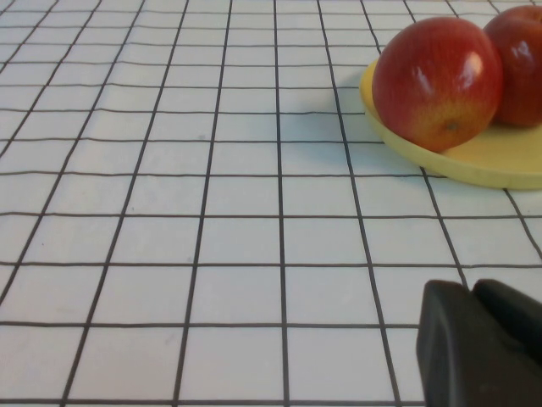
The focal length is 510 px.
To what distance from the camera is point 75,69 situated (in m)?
0.452

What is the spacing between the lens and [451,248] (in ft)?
0.957

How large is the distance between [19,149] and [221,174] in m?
0.146

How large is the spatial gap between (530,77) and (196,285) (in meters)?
0.248

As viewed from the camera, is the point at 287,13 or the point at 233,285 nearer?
the point at 233,285

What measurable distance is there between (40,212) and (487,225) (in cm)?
26.9

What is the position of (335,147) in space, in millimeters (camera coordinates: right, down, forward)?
(49, -45, 365)

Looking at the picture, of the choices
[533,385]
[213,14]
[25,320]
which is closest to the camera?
[533,385]

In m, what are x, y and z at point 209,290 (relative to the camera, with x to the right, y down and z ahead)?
(-0.030, 0.042, 0.269)

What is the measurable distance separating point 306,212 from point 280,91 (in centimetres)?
14.9

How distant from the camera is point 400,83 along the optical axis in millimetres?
316

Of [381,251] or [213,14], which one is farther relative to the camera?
[213,14]

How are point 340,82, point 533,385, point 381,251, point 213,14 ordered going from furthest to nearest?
point 213,14 > point 340,82 > point 381,251 > point 533,385

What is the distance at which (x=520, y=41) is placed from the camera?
329mm

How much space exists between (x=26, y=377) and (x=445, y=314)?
0.205 meters

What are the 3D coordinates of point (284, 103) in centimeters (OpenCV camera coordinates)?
(1.4, -8.6, 41.0)

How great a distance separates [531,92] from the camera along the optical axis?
33.5 cm

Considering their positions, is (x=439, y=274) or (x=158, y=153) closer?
(x=439, y=274)

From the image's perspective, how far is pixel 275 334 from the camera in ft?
0.816

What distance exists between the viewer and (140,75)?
445 millimetres

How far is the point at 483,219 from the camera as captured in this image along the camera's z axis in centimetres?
31.0

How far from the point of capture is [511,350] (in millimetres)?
80
